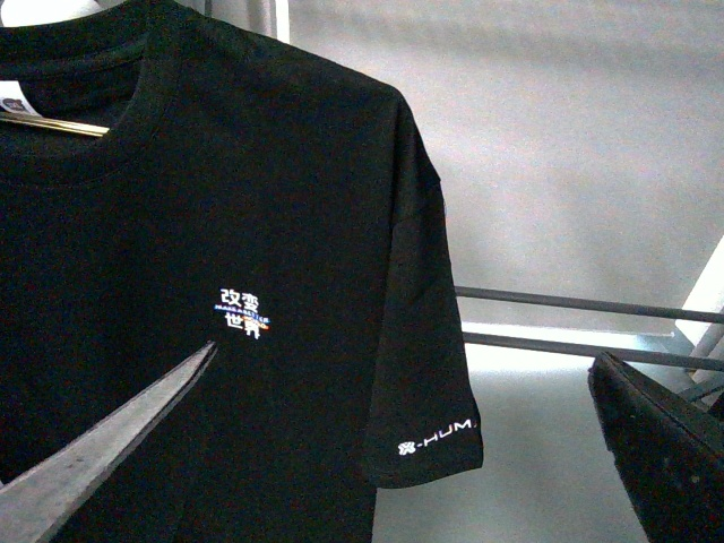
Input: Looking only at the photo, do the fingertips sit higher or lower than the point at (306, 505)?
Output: higher
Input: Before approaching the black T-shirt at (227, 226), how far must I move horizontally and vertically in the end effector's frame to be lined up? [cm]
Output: 10.0 to the left, 5.6 down
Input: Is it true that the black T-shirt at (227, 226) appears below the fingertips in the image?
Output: no
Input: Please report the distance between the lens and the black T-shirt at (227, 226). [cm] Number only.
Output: 30.5
